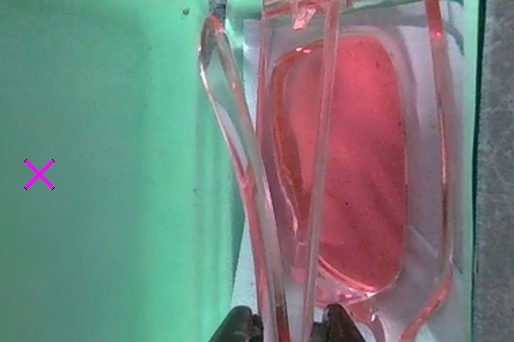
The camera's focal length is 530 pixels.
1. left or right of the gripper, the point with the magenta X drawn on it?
It's left for the point with the magenta X drawn on it.
